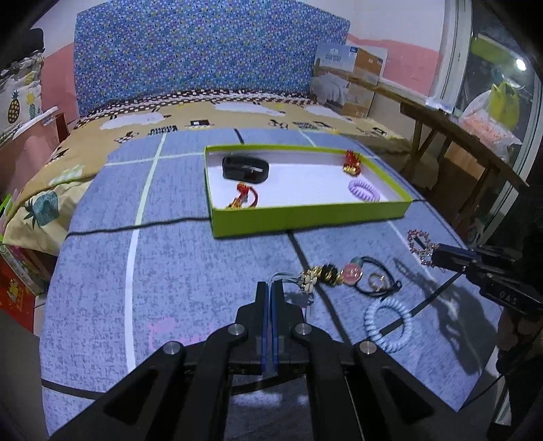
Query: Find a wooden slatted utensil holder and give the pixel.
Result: I don't see any wooden slatted utensil holder in this image.
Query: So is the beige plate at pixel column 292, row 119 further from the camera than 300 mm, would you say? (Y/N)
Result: I don't see a beige plate.
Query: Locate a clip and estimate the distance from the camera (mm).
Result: column 421, row 244, 174 mm
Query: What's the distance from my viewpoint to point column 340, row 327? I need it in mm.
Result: Roughly 146 mm from the viewpoint.
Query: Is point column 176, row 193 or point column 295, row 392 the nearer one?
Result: Closer: point column 295, row 392
